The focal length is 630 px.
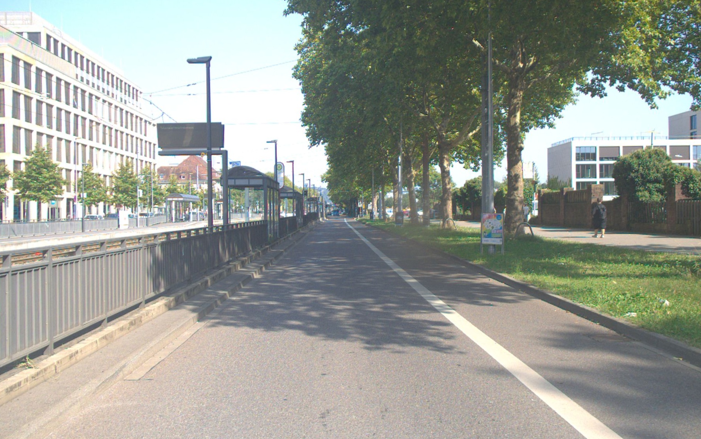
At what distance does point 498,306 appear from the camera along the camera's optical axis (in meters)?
9.88

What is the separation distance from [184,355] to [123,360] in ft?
2.65

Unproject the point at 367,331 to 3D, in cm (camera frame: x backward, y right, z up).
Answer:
(-805, 21, -135)

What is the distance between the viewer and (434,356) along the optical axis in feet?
21.6

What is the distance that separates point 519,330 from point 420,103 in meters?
37.6

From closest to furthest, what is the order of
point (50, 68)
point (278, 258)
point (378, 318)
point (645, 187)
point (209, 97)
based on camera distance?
point (378, 318)
point (209, 97)
point (278, 258)
point (645, 187)
point (50, 68)

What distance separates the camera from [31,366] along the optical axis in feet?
17.5

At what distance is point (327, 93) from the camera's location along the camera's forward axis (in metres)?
37.4

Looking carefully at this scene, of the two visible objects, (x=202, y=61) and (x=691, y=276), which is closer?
(x=691, y=276)

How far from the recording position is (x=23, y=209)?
239 ft

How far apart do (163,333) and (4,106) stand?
72.9 meters

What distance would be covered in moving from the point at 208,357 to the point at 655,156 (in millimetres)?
31130

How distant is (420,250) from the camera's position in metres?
22.6

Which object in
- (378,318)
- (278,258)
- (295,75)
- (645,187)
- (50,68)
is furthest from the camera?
(50,68)

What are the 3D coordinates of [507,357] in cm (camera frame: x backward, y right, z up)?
(-644, 160, -133)

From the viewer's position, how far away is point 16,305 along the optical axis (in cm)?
509

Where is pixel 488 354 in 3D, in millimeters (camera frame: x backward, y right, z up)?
(-6686, 1452, -1350)

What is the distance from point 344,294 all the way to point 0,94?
71355 mm

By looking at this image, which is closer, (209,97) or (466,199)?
(209,97)

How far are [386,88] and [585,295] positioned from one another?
24411mm

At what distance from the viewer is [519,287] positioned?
12.0 m

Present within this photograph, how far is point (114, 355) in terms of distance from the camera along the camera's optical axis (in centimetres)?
634

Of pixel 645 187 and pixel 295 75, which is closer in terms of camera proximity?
pixel 645 187
